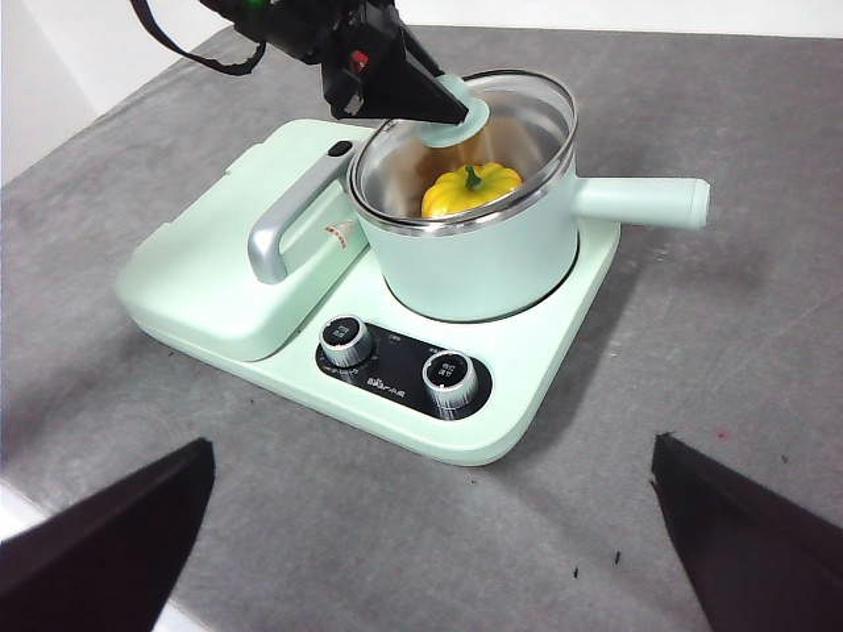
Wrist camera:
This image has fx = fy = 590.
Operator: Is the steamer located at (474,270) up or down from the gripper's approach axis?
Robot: It's down in the gripper's frame.
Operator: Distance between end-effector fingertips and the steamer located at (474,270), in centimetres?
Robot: I estimate 26.5 centimetres.
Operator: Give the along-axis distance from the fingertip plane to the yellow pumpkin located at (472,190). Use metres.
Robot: Approximately 0.333 metres.
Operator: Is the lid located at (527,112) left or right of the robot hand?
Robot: Right.
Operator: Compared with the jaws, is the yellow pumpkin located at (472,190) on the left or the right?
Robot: Right, as far as I can tell.
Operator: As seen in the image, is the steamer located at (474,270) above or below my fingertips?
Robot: In the image, the steamer located at (474,270) is above the fingertips.
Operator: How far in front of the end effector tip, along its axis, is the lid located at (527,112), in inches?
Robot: The lid located at (527,112) is 13.5 inches ahead.
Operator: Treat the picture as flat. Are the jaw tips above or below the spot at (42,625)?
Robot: The jaw tips appear above the spot at (42,625) in the picture.
